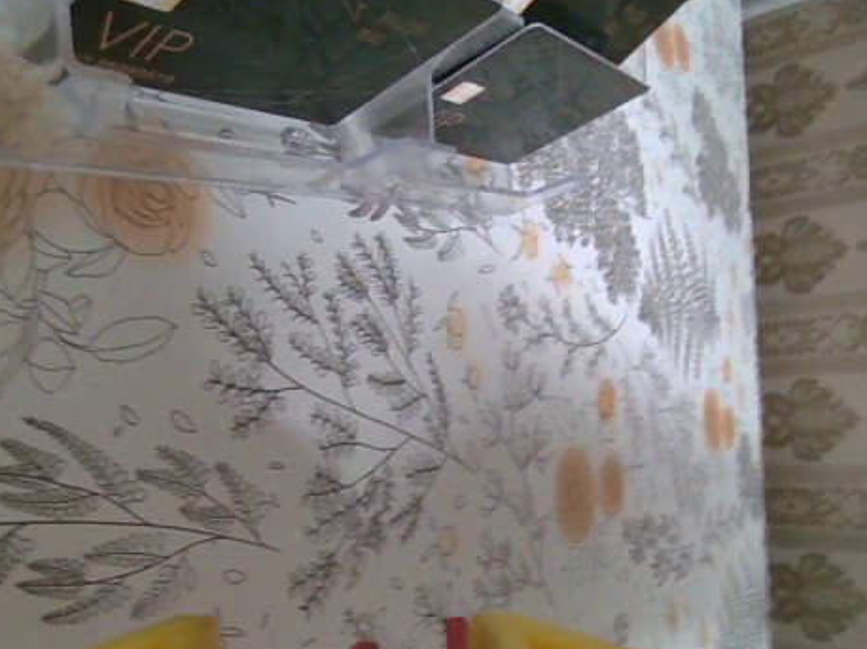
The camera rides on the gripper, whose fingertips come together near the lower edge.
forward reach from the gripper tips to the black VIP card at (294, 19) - 8.8 cm
